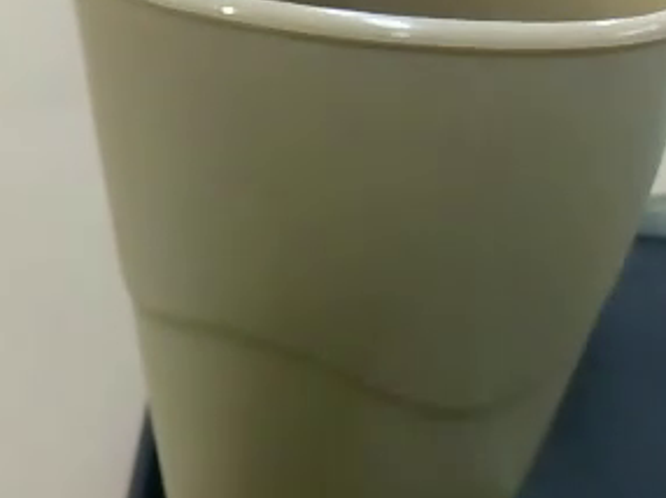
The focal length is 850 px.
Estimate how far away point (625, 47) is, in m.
0.075
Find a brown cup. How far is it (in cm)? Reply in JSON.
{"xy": [387, 84], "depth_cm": 7.4}
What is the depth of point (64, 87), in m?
0.433
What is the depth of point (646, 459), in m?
0.228
